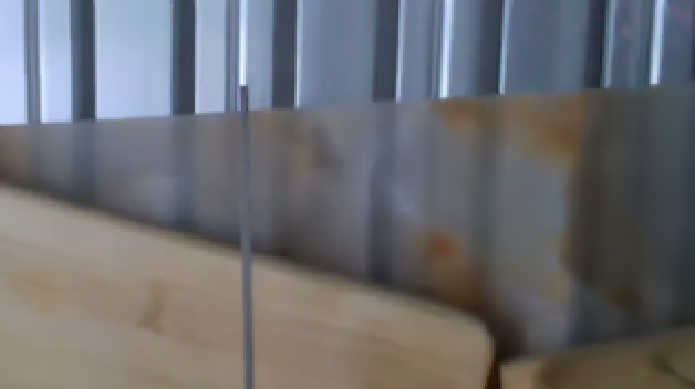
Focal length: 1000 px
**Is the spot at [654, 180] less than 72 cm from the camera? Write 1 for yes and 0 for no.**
1

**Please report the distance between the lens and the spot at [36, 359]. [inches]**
About 15.0 in.

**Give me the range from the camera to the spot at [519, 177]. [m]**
About 0.398 m.

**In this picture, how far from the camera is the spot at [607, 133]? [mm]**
About 398 mm.

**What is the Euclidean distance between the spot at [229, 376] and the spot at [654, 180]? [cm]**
About 18.2 cm.

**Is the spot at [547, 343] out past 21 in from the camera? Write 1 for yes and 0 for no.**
0

